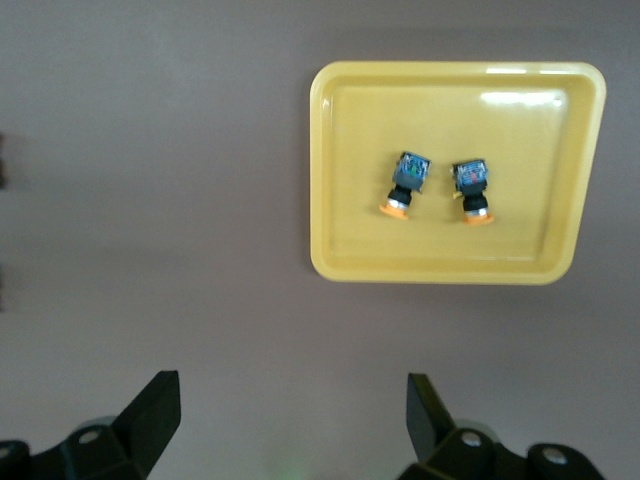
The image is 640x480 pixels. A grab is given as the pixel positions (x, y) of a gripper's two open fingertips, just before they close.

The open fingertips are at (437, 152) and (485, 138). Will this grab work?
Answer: No

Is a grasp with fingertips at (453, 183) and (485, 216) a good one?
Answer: No

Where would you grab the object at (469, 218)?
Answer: [[447, 196], [489, 187]]

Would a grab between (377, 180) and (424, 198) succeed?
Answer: Yes

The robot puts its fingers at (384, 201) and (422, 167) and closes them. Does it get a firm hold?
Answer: No

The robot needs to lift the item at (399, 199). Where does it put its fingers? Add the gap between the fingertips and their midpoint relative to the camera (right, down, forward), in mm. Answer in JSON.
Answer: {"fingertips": [[382, 177], [424, 192]], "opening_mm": 56, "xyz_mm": [101, -71, 485]}

